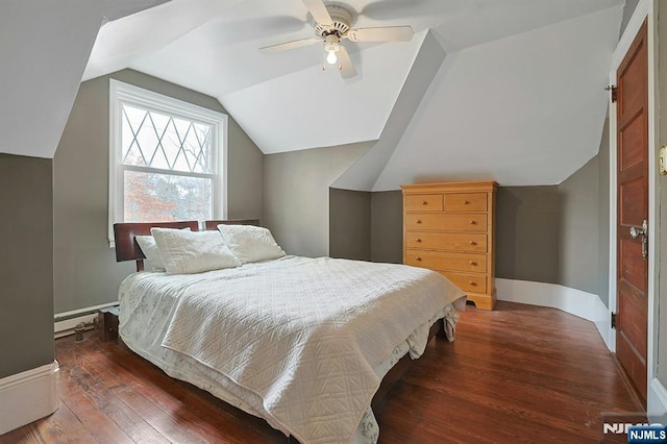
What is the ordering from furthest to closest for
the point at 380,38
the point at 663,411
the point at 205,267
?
1. the point at 205,267
2. the point at 380,38
3. the point at 663,411

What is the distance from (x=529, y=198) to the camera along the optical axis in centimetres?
371

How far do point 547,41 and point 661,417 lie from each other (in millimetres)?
2519

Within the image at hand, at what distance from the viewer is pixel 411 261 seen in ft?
13.0

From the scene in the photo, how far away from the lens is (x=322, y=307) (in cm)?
157

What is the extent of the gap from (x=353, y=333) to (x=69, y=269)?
2692 millimetres

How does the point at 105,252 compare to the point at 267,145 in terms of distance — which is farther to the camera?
the point at 267,145

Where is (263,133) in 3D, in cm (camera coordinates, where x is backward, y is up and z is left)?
(-410, 116, 93)

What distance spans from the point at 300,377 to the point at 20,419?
156cm

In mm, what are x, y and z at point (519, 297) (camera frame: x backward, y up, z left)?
(-3760, -916, -2256)

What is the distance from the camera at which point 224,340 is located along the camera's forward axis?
5.28ft

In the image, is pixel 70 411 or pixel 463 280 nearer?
pixel 70 411

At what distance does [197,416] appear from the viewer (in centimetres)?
165

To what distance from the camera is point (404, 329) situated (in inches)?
68.6

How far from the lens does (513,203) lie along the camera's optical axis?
381cm

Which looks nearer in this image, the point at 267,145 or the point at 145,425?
the point at 145,425

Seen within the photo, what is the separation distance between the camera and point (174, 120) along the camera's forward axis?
11.4ft

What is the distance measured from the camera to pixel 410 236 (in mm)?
3975

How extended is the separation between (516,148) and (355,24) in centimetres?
216

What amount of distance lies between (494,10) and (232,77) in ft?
7.99

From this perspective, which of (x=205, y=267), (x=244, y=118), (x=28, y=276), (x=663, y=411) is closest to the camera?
(x=663, y=411)

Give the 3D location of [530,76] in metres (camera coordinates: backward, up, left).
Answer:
(-2.69, 1.26, -1.71)

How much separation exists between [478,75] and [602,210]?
172cm
